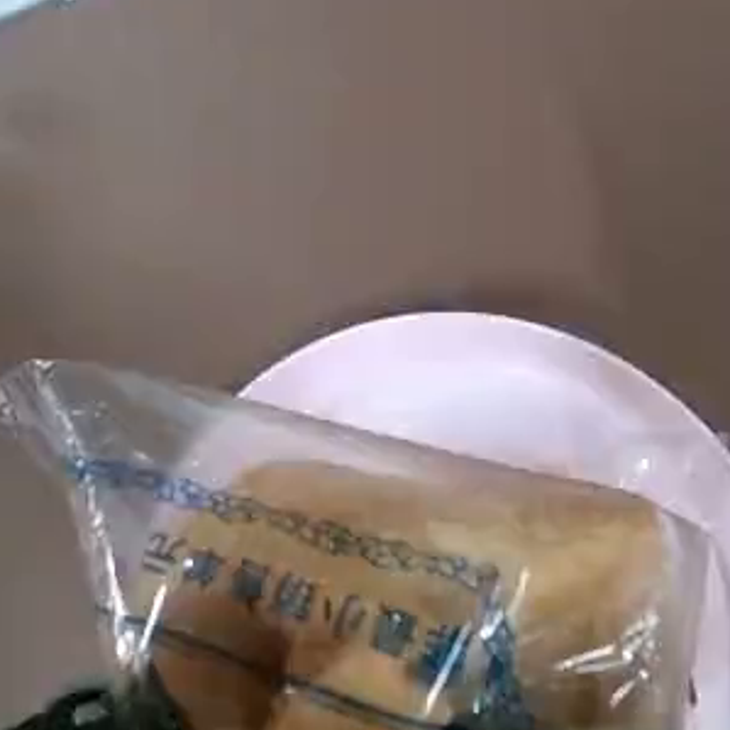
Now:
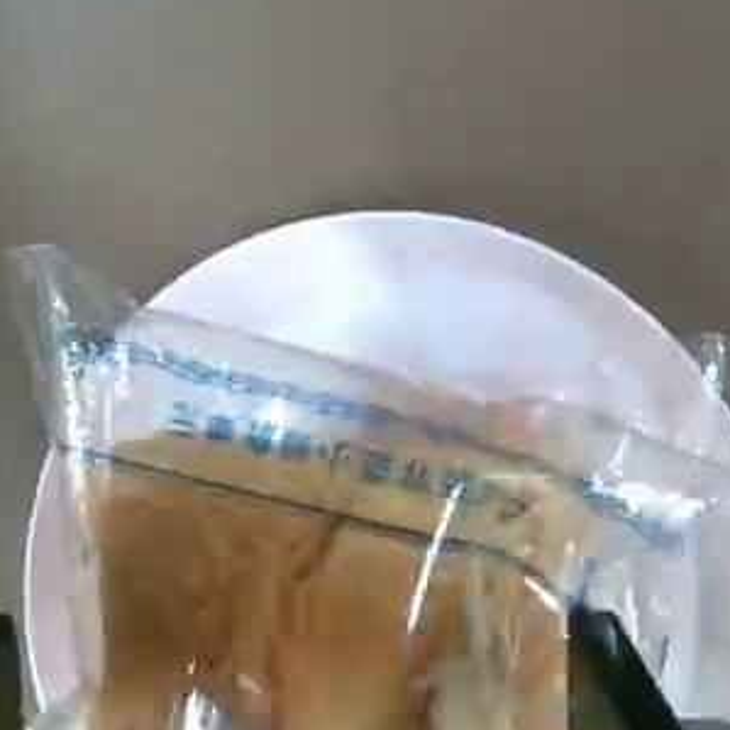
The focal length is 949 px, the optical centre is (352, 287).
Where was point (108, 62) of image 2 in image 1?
[190, 185]
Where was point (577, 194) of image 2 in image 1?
[604, 291]
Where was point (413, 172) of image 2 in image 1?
[460, 275]
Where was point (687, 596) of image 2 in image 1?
[717, 647]
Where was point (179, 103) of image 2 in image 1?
[253, 220]
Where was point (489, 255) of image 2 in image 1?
[529, 348]
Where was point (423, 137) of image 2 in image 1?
[467, 245]
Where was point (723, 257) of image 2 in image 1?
out of view
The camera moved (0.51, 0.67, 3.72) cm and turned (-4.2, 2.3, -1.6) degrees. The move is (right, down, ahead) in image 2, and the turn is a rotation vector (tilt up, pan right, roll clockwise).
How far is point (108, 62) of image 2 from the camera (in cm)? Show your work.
Same point in image 1: (190, 185)
Lens distortion: small
With the camera's turn undone = (190, 185) rotated by (4.2, -2.3, 1.6) degrees = (152, 108)
Disparity in y = 108 - 62 = 46 px
Pixels from centre = 108 - 287 = -179 px
Depth = (focal length · move down - pixels from centre · move ahead) / disparity = (949 · 0.67 - (-179) · 3.72) / 46 = (635.83 - (-665.88)) / 46 = 1301.71 / 46 = 28.3 cm
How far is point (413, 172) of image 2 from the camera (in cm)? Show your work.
Same point in image 1: (460, 275)
Lens distortion: small
With the camera's turn undone = (460, 275) rotated by (4.2, -2.3, 1.6) degrees = (423, 208)
Disparity in y = 208 - 172 = 36 px
Pixels from centre = 208 - 287 = -79 px
Depth = (focal length · move down - pixels from centre · move ahead) / disparity = (949 · 0.67 - (-79) · 3.72) / 36 = (635.83 - (-293.88)) / 36 = 929.71 / 36 = 25.8 cm
